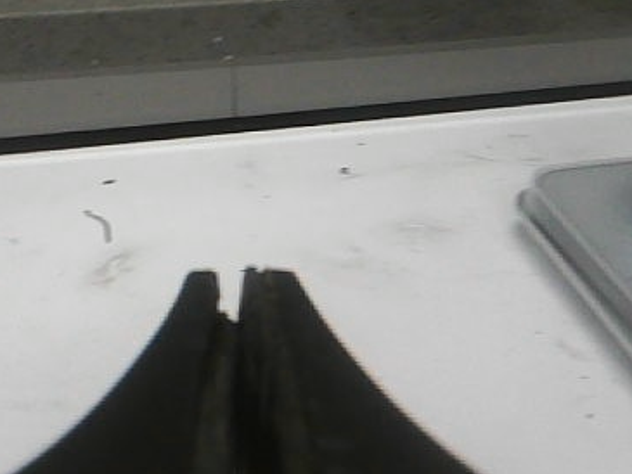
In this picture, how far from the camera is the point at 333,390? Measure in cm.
Roughly 8.8 cm.
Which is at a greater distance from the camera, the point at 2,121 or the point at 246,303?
The point at 2,121, I'd say.
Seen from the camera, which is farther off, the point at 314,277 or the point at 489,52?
The more distant is the point at 489,52.
